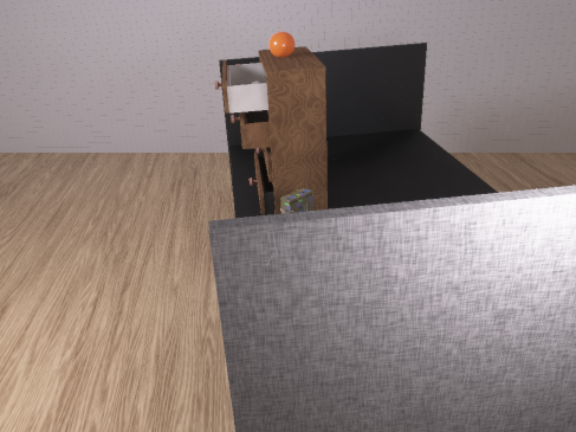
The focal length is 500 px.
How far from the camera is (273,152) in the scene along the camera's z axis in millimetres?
1491

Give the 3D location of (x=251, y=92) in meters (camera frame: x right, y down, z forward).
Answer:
(-0.105, -0.350, 1.437)

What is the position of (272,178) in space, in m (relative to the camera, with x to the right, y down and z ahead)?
(-0.048, -0.117, 1.556)

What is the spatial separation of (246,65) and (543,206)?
136.5 cm

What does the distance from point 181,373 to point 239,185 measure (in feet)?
2.65

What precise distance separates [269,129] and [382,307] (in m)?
1.00

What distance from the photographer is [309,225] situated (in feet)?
1.67

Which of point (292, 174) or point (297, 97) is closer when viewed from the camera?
point (297, 97)

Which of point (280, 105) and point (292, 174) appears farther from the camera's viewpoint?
point (292, 174)

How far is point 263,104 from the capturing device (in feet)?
4.78

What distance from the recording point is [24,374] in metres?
2.05

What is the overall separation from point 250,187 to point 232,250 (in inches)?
53.73

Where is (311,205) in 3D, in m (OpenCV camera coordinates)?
(0.064, -0.029, 1.384)

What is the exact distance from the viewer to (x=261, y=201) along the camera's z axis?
1.59m

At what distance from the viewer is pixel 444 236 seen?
0.53m

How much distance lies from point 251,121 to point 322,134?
0.33m

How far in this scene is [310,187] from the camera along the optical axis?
1554 mm

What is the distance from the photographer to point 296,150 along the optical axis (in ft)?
4.91

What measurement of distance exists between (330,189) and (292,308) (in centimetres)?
128.2

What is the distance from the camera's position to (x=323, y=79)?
1.42m
